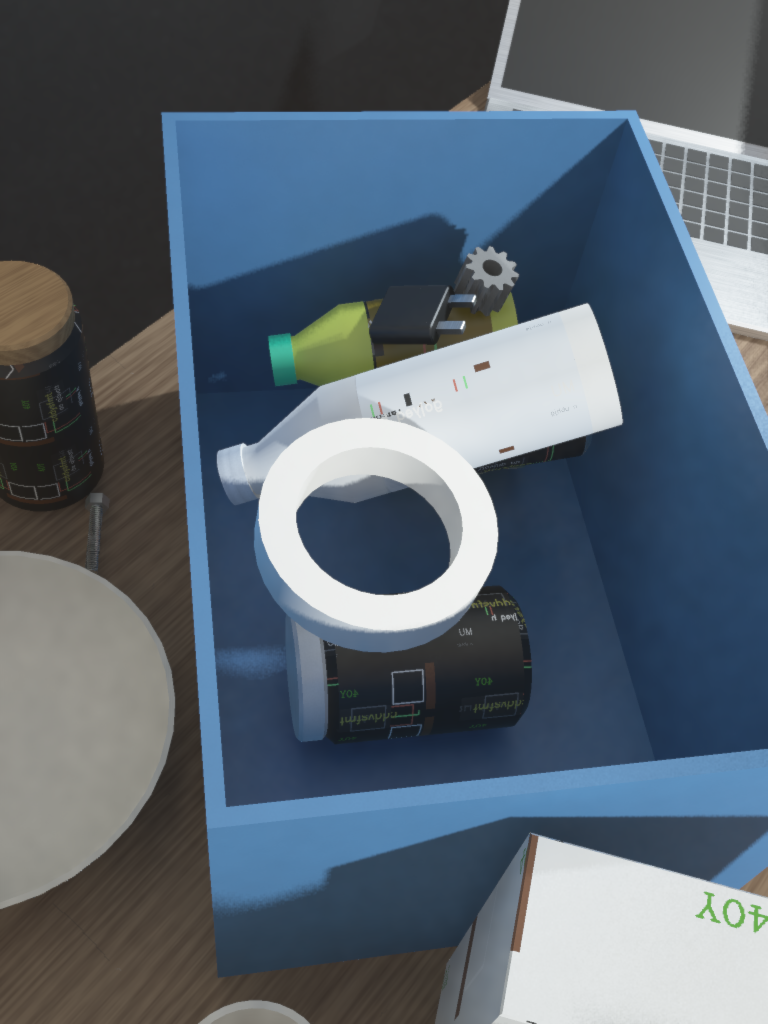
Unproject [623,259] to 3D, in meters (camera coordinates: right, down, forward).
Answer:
(0.136, -0.144, 0.642)

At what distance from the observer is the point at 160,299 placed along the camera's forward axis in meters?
1.177

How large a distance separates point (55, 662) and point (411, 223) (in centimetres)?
32.5

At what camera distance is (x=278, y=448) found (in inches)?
22.48

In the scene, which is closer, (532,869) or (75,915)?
(532,869)

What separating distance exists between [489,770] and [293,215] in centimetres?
33.3

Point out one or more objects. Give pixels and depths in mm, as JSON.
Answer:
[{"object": "charger", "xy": [418, 315], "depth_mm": 622}]

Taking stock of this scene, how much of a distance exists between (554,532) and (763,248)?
1.099 ft

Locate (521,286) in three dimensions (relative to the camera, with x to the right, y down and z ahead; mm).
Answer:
(88, -144, 721)

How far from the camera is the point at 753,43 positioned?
3.038 feet

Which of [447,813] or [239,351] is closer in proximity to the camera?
[447,813]

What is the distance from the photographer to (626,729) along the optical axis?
65.3 cm

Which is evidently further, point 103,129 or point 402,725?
point 103,129

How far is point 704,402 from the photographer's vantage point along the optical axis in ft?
1.818

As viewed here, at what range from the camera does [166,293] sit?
1.179m

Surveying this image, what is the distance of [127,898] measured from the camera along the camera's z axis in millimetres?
573

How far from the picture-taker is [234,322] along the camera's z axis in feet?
2.328

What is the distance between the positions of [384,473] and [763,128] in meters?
0.600
